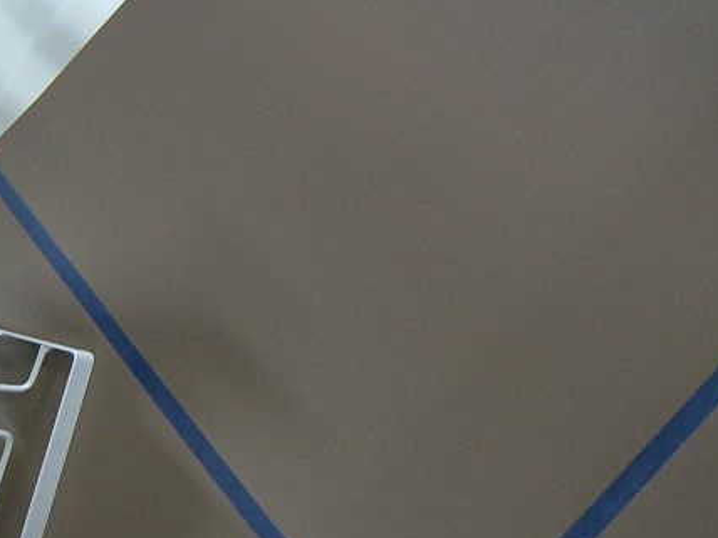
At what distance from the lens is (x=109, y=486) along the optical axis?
0.409m

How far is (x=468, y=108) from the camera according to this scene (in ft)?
1.240

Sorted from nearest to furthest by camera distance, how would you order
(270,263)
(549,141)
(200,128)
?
(549,141) < (270,263) < (200,128)

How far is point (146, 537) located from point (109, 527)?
2.2 centimetres

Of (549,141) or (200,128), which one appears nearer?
(549,141)

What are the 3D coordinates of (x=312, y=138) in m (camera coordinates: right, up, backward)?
(-0.024, 0.069, -0.408)

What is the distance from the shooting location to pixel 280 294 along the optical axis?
0.396 m

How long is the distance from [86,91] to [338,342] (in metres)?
0.230

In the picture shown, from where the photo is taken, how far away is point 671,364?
31.8 cm

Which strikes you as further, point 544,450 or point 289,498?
point 289,498

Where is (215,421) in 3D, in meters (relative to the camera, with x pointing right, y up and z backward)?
(-0.070, -0.075, -0.394)

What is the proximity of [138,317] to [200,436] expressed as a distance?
0.246 feet

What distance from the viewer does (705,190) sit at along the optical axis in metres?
0.327

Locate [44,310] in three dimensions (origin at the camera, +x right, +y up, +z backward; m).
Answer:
(-0.174, -0.023, -0.450)

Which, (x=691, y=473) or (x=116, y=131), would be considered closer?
(x=691, y=473)

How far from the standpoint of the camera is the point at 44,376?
436 mm

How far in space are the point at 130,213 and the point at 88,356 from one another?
0.080m

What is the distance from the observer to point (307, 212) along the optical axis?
40.0cm

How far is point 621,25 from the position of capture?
357 mm

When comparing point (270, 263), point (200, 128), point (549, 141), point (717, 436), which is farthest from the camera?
point (200, 128)

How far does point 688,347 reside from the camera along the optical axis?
1.039ft

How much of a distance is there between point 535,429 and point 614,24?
193 millimetres

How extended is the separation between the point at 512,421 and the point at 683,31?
195 millimetres
